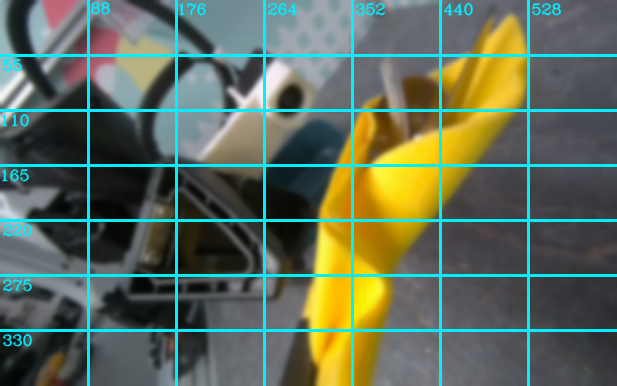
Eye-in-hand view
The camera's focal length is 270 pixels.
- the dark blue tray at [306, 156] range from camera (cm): 49.3
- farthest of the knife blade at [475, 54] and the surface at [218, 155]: surface at [218, 155]
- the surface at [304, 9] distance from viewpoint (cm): 65.7
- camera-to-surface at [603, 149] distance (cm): 22.1
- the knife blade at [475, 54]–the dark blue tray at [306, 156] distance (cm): 40.4
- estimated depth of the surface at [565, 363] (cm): 17.7
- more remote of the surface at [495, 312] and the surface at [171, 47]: surface at [171, 47]
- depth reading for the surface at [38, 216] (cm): 23.6
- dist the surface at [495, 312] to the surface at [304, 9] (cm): 70.7
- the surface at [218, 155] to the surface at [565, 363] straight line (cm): 26.7
